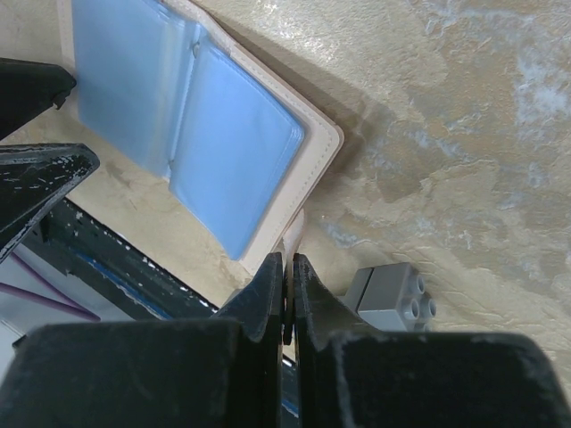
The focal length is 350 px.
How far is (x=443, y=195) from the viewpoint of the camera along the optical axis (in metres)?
0.145

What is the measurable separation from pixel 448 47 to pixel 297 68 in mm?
56

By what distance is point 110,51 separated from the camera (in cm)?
16.9

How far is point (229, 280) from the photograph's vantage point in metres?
0.253

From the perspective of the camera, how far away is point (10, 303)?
1.859 feet

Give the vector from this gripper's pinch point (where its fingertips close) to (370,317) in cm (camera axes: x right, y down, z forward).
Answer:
(3.7, 2.7, 1.0)

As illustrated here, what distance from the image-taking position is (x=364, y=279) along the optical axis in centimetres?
17.9

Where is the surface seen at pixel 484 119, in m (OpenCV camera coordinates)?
(0.067, -0.035, 0.122)

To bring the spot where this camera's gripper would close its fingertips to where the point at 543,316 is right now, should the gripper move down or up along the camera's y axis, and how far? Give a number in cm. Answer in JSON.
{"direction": "down", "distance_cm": 2.5}

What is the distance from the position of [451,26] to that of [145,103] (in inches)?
5.59

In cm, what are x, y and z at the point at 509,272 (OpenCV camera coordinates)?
(9.4, 2.3, 15.1)

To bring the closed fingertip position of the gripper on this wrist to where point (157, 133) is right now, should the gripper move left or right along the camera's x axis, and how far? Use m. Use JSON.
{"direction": "left", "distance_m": 0.071}

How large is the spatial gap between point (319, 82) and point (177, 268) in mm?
195

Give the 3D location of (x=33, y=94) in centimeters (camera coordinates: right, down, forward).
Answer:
(-13.5, -6.5, 18.1)

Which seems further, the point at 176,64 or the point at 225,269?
the point at 225,269

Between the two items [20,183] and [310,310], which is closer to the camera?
[310,310]

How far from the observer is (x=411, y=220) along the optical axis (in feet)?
0.519

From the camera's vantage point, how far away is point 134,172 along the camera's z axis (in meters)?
0.230

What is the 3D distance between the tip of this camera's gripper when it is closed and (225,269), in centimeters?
11.0

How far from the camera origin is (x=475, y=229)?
0.147m

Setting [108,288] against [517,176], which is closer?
[517,176]

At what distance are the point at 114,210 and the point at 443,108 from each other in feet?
0.794

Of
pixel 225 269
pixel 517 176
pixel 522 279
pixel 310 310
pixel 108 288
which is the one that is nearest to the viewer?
pixel 310 310

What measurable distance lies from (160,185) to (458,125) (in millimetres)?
177

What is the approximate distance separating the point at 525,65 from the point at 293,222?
0.350 ft

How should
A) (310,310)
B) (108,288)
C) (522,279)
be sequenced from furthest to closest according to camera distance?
(108,288) → (522,279) → (310,310)

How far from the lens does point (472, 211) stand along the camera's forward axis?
14.3cm
